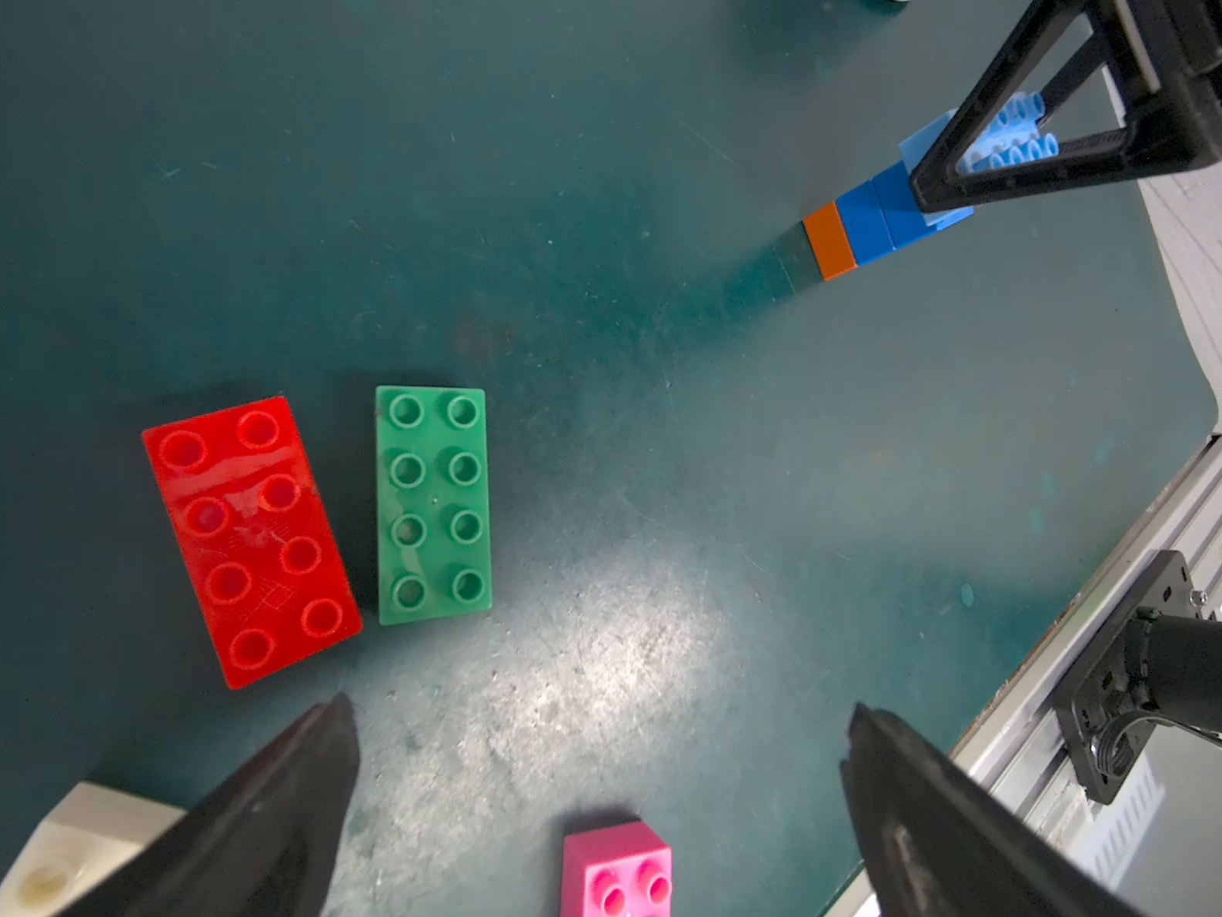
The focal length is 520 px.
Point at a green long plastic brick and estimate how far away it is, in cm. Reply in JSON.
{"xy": [432, 505], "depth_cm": 15.0}
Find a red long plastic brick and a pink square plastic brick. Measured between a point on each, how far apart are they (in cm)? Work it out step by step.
Red long plastic brick: at (251, 540), depth ≈ 13.1 cm
Pink square plastic brick: at (614, 877), depth ≈ 15.9 cm
Offset in the image plane ≈ 13.8 cm
Depth offset = 15.9 - 13.1 = 2.8 cm
Straight-line distance = √(offset in the image plane² + depth offset²) = √(13.8² + 2.8²) = 14.1 cm
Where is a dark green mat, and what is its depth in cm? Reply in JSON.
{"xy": [671, 400], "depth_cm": 21.0}
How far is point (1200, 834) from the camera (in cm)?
36.2
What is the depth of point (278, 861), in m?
0.074
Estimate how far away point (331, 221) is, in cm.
16.3
